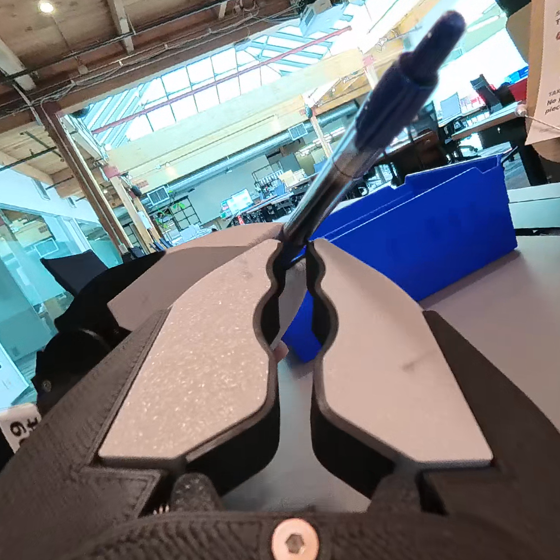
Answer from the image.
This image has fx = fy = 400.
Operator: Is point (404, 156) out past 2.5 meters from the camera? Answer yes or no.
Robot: Yes.
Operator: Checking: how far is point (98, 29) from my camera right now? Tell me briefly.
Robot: The depth is 4.577 meters.
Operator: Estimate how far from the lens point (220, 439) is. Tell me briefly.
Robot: About 0.068 meters.
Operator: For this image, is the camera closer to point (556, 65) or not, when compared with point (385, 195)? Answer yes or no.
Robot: Yes.
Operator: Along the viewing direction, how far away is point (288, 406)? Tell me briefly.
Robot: About 0.342 meters from the camera.
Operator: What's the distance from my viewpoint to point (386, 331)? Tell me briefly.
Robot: It's about 0.088 meters away.
